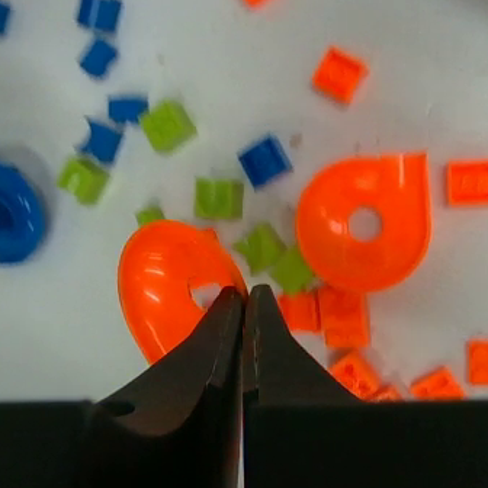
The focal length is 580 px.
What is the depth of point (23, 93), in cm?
26.9
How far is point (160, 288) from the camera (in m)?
0.16
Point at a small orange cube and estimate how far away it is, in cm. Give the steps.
Position in the image: (339, 74)
Edge pixels: (319, 63), (358, 86)
Size in pixels = √((358 - 319)² + (86 - 63)²) = 45 px
Physical size ≈ 1.7 cm
Distance from the camera = focal length × physical size / size in pixels = 580 × 1.7 / 45 = 21.9 cm
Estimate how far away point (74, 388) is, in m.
0.27
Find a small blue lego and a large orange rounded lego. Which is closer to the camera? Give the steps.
Small blue lego: at (263, 160), depth ≈ 22.3 cm
Large orange rounded lego: at (389, 186), depth ≈ 20.0 cm
Depths: 20.0 < 22.3
Closer: large orange rounded lego
